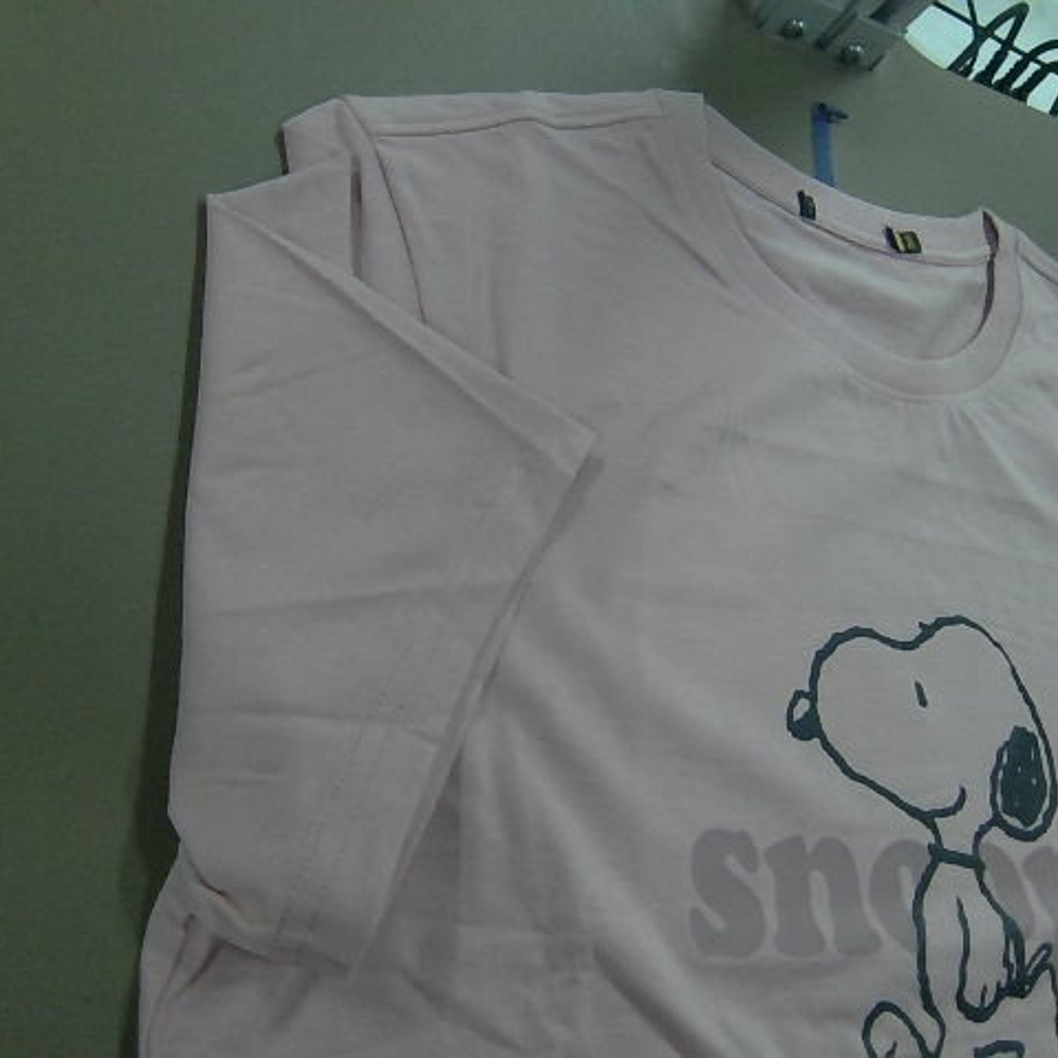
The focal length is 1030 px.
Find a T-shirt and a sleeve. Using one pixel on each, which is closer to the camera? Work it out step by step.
T-shirt: at (699, 567), depth ≈ 32.9 cm
Sleeve: at (380, 483), depth ≈ 28.8 cm
Depths: 28.8 < 32.9
Closer to the camera: sleeve
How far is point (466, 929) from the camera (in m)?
0.260
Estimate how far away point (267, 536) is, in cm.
26.9
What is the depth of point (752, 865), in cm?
30.4
